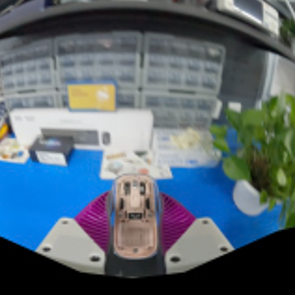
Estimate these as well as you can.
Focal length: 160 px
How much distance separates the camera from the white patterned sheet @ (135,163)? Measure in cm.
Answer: I'd say 52.3 centimeters.
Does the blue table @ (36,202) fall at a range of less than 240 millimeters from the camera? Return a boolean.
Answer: false
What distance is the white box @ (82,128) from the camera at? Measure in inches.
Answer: 19.8 inches from the camera.
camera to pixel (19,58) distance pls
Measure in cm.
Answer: Pixel (19,58) sits about 38.7 centimeters away.
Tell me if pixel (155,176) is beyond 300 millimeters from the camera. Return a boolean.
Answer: true
